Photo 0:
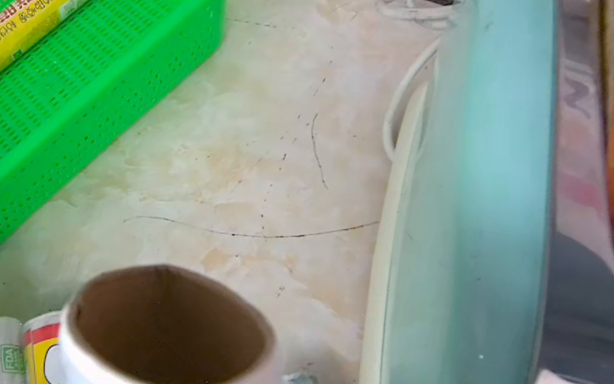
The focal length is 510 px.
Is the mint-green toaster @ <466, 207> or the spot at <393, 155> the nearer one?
mint-green toaster @ <466, 207>
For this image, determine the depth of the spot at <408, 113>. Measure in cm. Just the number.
38.3
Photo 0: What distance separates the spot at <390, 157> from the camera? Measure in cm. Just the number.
39.3
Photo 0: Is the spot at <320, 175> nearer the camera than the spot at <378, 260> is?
nope
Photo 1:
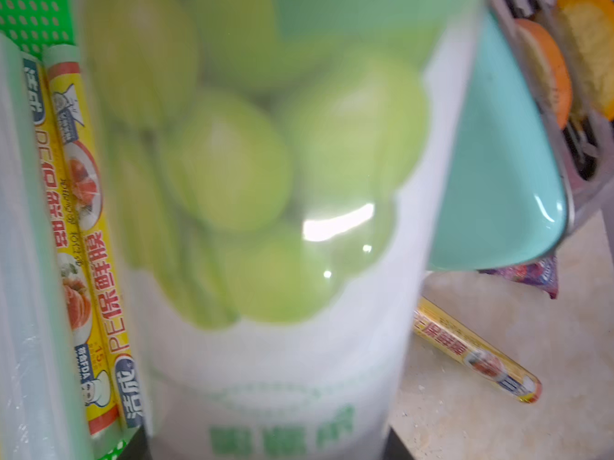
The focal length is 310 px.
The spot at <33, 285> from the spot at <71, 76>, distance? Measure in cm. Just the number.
16.1
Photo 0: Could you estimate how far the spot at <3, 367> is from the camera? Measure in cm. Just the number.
28.2
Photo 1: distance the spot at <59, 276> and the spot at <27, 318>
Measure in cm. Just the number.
3.3
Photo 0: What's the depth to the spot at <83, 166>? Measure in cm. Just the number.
38.3
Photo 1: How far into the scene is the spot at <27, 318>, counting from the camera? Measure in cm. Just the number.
15.8
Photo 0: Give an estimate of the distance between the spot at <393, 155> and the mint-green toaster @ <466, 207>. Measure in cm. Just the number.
19.6
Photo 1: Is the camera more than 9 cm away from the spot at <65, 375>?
yep
